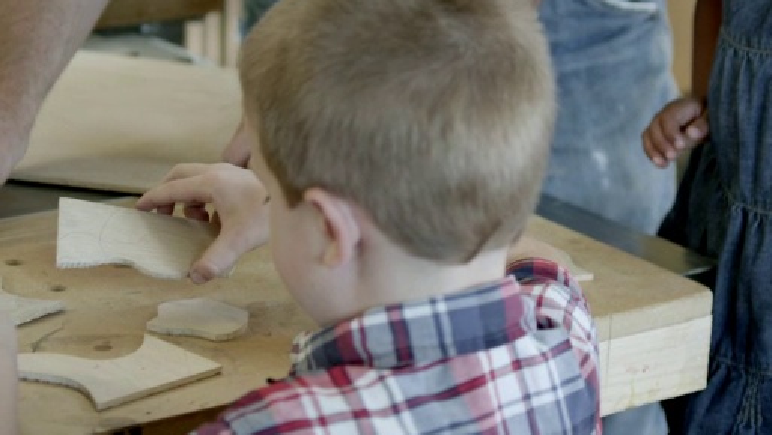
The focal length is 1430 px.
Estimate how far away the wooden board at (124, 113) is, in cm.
184.1
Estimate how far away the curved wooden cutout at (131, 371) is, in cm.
105.3
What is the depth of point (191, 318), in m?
1.15
